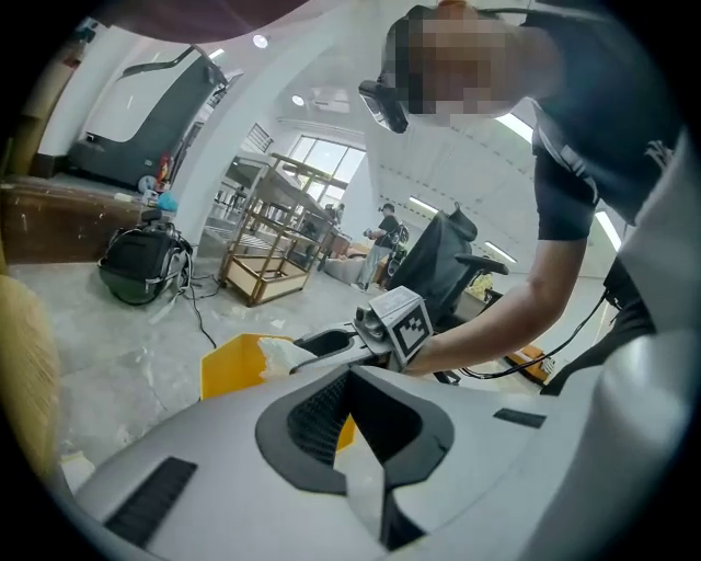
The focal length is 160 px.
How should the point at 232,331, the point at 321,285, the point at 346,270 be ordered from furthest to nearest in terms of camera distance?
the point at 346,270, the point at 321,285, the point at 232,331

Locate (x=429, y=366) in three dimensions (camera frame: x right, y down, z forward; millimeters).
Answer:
(124, 135, 229)

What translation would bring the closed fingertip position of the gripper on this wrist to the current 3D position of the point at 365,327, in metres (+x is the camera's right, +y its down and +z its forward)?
(0.012, 0.011, 0.115)

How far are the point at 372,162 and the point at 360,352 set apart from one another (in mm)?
4155

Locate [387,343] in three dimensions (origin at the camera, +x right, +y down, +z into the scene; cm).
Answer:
(4.5, 7.8, 19.6)

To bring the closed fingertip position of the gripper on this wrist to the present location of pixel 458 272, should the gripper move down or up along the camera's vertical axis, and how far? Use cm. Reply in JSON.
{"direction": "up", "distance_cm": 10.6}

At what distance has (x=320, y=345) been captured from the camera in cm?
24.2

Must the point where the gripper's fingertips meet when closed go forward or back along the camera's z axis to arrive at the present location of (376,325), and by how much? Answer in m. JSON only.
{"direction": "forward", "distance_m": 0.102}

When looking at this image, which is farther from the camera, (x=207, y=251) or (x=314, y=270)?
(x=314, y=270)

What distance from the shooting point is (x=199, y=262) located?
3.022ft

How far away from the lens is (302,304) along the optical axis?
1.204m

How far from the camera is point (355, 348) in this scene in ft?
0.648

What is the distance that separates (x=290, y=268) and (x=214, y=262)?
2.054 ft

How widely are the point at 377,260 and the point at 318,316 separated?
1.866 meters

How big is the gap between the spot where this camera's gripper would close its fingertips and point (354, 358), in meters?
0.083

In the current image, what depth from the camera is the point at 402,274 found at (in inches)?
37.23

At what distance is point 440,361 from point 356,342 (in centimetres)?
14.2

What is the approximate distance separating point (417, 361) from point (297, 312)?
3.054 feet

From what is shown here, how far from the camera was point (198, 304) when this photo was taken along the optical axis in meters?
0.610

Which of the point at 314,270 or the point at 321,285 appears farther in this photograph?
the point at 314,270

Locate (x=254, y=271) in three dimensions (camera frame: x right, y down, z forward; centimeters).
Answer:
(-67.9, -6.6, 108.0)

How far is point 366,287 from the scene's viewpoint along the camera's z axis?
2875 mm

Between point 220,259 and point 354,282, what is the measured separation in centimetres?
210.3

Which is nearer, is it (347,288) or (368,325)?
(368,325)

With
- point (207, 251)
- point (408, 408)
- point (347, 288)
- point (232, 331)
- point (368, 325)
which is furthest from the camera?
point (347, 288)

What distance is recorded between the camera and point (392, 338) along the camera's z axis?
185 millimetres

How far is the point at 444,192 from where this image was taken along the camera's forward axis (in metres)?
3.348
